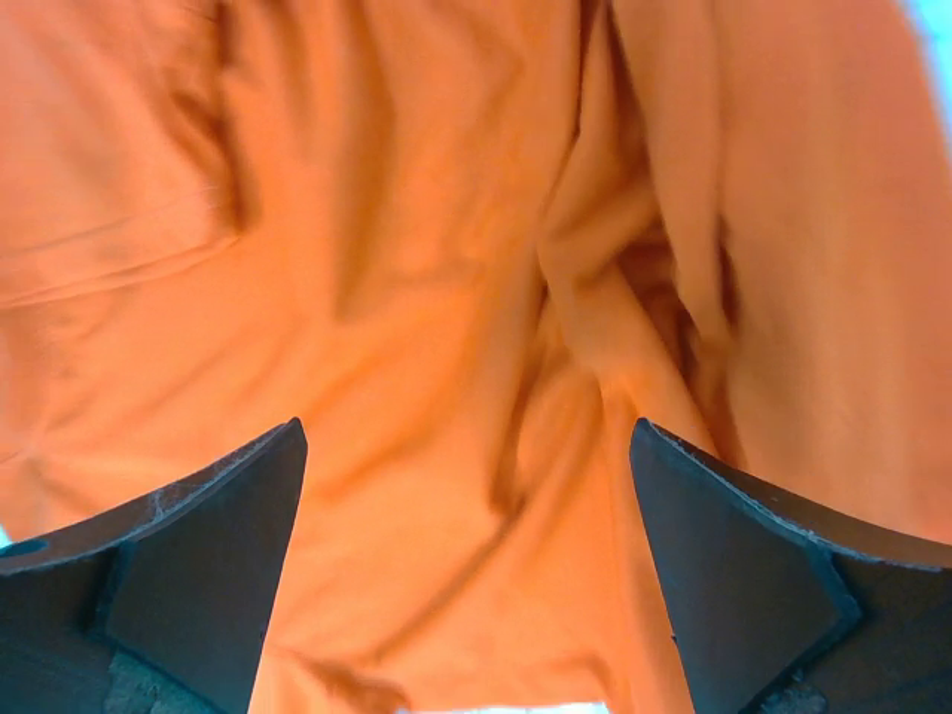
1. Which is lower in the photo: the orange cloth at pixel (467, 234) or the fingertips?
the fingertips
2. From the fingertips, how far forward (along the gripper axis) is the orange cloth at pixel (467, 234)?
3.3 inches
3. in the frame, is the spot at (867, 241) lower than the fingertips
no
